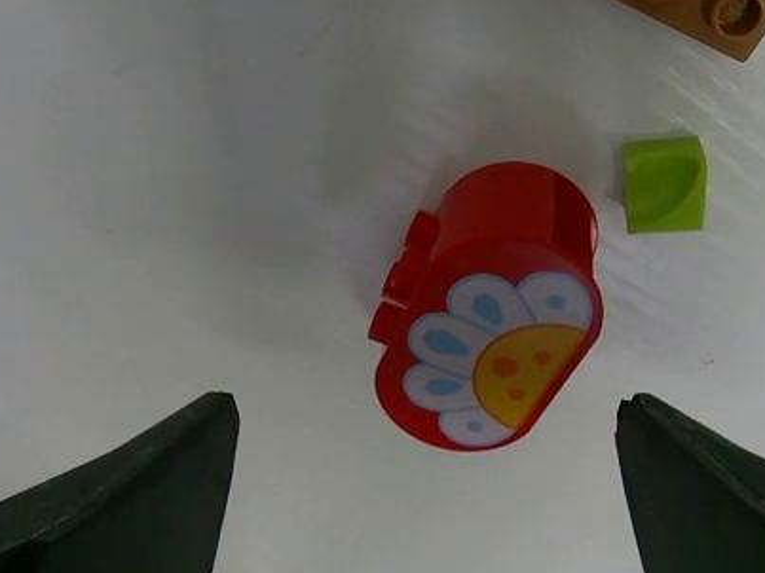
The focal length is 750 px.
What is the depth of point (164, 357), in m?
0.217
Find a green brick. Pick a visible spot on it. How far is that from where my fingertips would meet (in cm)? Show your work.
Where the fingertips would meet: at (425, 404), depth ≈ 14.9 cm
Green brick: at (667, 167), depth ≈ 15.4 cm
Ahead = object depth - fingertip depth = 15.4 - 14.9 = 0.5 cm
Right of the fingertips ≈ 5.0 cm
Down from the fingertips ≈ -4.8 cm
Distance = √(ahead² + right² + down²) = √(0.5² + 5.0² + (-4.8)²) = 6.9 cm
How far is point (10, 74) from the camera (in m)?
0.169
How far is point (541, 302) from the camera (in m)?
0.150
